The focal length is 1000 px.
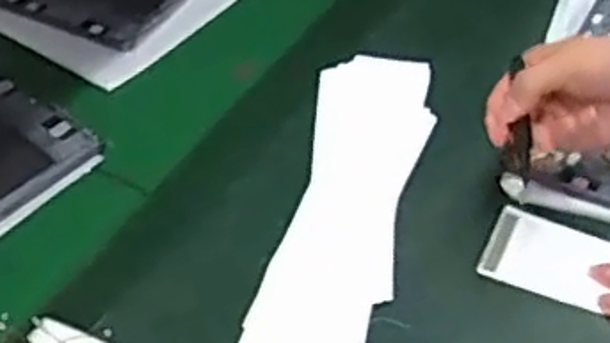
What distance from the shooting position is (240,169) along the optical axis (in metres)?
0.70

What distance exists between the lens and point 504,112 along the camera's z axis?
639 millimetres

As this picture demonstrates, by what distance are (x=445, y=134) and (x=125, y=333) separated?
26.3 cm

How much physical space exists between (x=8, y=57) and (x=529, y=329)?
1.525 feet

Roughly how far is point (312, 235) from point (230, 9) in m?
0.25

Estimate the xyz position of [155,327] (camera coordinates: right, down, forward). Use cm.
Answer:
(-9.1, 9.6, 61.7)

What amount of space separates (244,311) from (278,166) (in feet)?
0.41

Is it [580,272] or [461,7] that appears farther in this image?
[461,7]

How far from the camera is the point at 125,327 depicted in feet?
2.04

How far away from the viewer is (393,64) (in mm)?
760

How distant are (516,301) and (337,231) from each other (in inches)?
4.96

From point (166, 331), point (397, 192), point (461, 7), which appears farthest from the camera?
point (461, 7)

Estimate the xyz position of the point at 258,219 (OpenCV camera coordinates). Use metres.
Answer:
(-0.030, 0.032, 0.665)

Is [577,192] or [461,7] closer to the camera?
[577,192]

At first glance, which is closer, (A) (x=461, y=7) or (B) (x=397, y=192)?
(B) (x=397, y=192)

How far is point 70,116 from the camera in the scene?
75.8 cm

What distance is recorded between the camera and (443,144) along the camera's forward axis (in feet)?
2.31

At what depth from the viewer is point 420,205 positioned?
669 mm

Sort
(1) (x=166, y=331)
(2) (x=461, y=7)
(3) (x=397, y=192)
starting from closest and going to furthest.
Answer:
(1) (x=166, y=331) → (3) (x=397, y=192) → (2) (x=461, y=7)

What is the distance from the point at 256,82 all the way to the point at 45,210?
0.595 ft

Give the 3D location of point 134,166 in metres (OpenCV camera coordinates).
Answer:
(-0.120, -0.003, 0.724)

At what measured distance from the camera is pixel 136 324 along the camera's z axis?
2.040 feet

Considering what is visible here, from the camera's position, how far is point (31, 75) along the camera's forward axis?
31.42 inches
